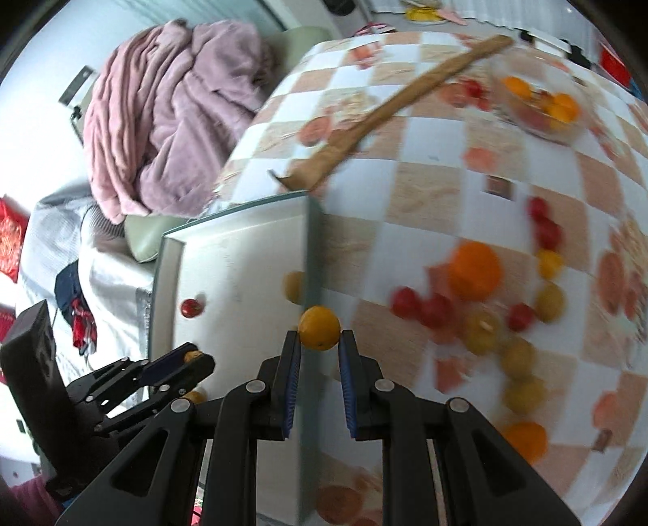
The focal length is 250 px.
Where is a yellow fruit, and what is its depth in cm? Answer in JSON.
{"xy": [318, 327], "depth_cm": 11.6}
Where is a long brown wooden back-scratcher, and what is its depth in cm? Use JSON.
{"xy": [316, 168], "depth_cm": 23.8}
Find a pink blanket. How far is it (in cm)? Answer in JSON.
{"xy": [176, 95], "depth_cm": 41.7}
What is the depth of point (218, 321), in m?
0.238
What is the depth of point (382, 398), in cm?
7.1
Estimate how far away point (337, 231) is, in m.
0.214
